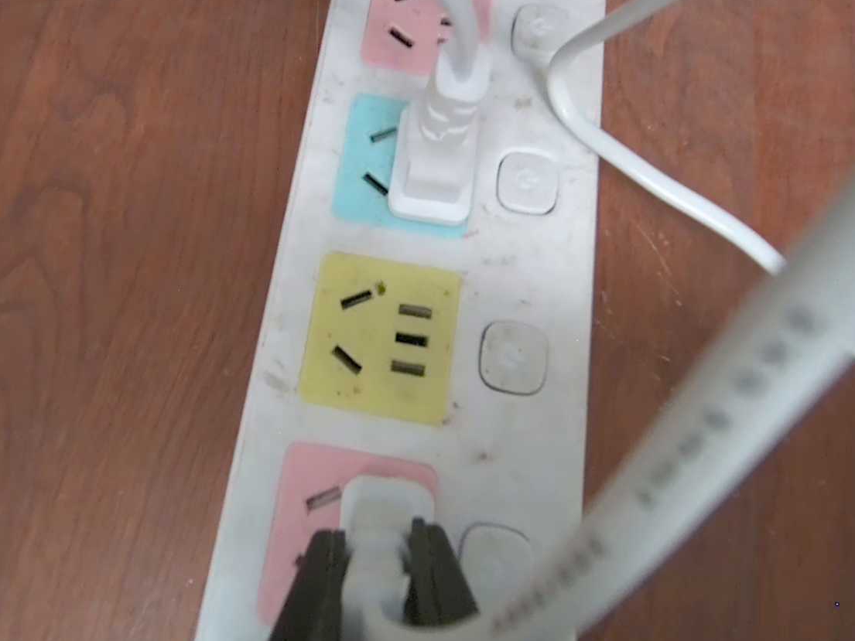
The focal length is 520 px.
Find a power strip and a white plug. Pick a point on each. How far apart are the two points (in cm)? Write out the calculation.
Power strip: at (424, 345), depth ≈ 12.6 cm
White plug: at (434, 168), depth ≈ 12.7 cm
Gap in the image plane ≈ 4.0 cm
Depth gap = 12.7 - 12.6 = 0.1 cm
Straight-line distance = sqrt(gap in the image plane^2 + depth gap^2) = sqrt(4.0^2 + 0.1^2) = 4.0 cm
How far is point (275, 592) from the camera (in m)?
0.109
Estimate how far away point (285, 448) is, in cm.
11.9
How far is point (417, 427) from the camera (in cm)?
12.0
